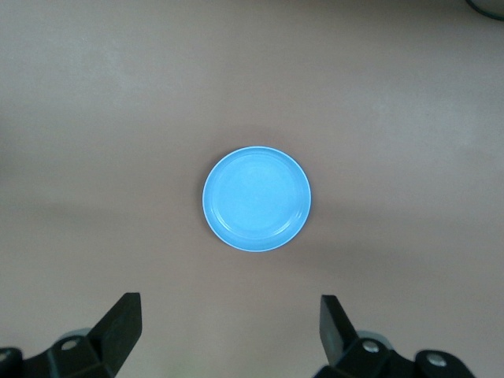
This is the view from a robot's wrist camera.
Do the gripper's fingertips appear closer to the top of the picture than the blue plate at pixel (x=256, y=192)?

No.

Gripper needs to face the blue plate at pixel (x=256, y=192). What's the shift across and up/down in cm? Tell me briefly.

1.9 cm right and 0.8 cm up.

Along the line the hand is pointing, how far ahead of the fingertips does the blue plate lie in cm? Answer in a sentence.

The blue plate is 40.8 cm ahead.

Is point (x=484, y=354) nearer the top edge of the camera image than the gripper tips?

No.

